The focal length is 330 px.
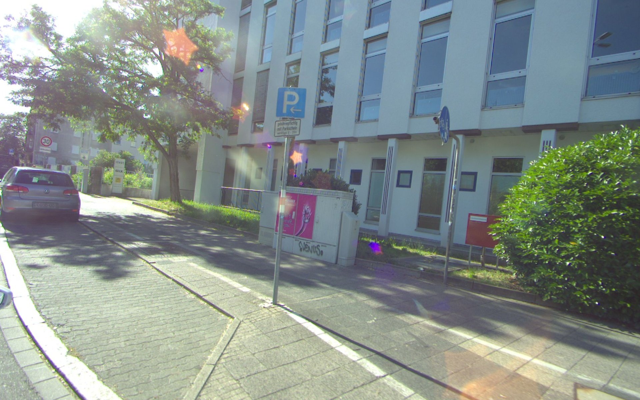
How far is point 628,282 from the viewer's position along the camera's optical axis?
193 inches

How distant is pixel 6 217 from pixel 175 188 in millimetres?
8263

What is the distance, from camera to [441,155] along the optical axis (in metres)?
12.0

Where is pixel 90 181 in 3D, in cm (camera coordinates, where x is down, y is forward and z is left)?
(-192, 2381, 1672)

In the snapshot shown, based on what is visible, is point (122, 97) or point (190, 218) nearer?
point (190, 218)

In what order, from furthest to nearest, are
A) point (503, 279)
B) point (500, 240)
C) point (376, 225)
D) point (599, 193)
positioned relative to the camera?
point (376, 225) → point (500, 240) → point (503, 279) → point (599, 193)

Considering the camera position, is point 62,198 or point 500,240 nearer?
point 500,240

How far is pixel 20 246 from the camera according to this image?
21.5 ft

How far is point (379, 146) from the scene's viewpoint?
45.5 ft

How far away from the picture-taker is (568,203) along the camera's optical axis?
5609 mm

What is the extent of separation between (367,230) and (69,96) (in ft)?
42.6

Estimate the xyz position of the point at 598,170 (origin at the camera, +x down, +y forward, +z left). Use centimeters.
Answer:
(-61, 547, -461)

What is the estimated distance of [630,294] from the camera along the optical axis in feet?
15.9

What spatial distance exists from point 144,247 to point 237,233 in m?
3.65

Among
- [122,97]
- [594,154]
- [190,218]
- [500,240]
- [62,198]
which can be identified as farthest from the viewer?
[122,97]

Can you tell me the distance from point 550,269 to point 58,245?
9593 mm

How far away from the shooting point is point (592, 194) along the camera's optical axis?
5286mm

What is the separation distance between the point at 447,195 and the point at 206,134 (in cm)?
1435

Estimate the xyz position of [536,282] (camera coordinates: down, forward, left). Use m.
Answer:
(1.29, 5.97, -3.90)

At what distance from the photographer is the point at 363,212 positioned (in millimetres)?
14198

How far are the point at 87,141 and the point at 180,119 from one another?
7656 centimetres

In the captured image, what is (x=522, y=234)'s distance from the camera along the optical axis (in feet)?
21.1

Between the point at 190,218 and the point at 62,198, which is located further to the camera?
the point at 190,218
